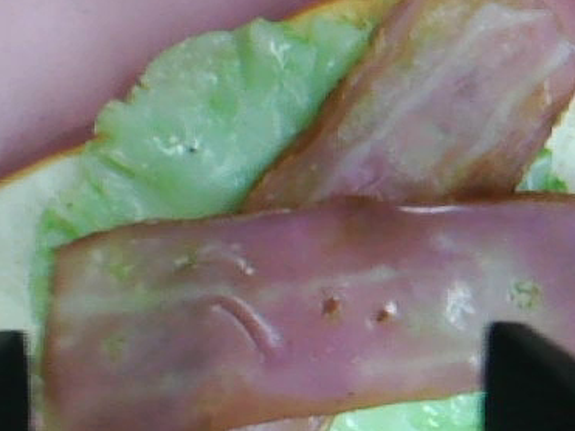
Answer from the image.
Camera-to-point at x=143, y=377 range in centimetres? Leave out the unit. 14.5
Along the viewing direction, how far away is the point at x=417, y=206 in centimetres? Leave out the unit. 15.6
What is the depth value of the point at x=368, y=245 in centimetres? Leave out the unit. 15.3
